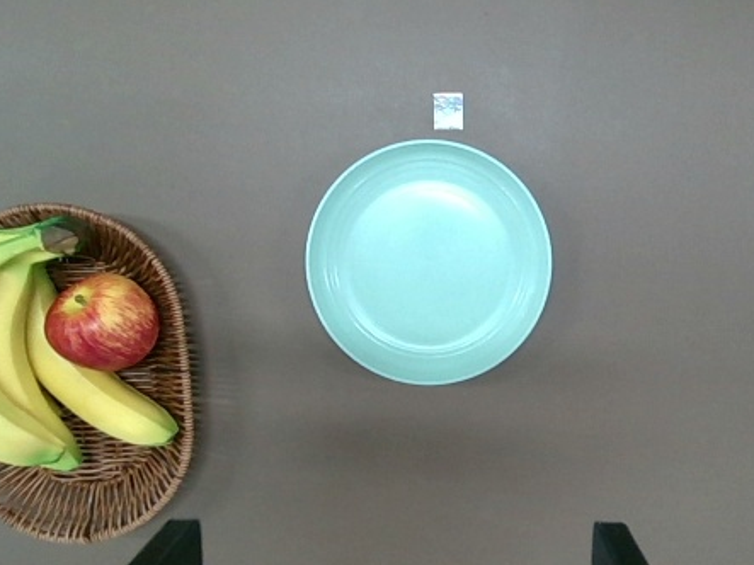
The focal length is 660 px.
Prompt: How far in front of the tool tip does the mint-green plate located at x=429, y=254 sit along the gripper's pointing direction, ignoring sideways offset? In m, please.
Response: 0.39 m along the approach axis.

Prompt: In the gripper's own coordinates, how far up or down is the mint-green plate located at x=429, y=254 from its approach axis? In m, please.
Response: You'd move 0.05 m up.

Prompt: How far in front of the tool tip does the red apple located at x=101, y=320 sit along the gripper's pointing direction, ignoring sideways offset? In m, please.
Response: 0.32 m along the approach axis.

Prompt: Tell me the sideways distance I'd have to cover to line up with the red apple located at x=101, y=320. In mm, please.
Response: About 241 mm left.

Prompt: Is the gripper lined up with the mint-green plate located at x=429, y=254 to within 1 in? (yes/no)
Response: no

